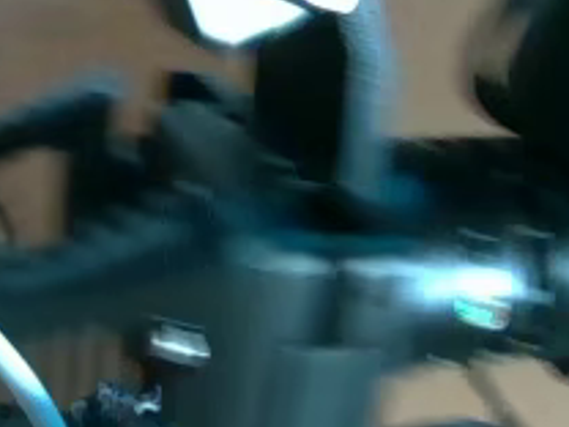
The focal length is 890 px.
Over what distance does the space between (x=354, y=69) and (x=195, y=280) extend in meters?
0.057

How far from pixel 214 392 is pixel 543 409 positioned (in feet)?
2.856

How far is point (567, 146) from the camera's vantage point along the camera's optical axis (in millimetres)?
206

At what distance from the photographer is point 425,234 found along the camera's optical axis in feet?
0.635

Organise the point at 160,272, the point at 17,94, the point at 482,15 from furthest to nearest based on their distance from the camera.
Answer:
the point at 482,15 → the point at 17,94 → the point at 160,272

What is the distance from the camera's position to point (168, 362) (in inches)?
6.17

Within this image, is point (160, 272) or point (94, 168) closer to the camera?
point (160, 272)

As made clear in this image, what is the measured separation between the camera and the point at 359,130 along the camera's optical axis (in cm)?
18.3

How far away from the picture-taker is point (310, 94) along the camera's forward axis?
18.8 cm

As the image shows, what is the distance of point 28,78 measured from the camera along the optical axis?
69.5 cm

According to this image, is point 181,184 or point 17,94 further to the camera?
point 17,94

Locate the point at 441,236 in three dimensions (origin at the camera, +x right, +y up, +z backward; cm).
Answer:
(3.1, -0.4, -19.6)

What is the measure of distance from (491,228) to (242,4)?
0.246 feet

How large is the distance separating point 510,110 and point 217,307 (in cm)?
9.6

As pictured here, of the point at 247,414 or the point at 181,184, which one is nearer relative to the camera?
the point at 247,414

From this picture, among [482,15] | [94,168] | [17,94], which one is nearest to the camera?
[94,168]

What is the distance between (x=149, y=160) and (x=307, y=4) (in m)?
0.058

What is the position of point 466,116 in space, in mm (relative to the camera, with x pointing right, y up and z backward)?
(176, 100, -954)

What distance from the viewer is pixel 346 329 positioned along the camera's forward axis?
0.165 meters

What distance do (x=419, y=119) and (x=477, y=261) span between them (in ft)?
2.588

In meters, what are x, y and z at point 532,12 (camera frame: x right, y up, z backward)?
(0.052, 0.044, -0.206)

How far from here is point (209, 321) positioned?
5.95 inches

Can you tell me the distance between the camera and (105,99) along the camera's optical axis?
0.211 m
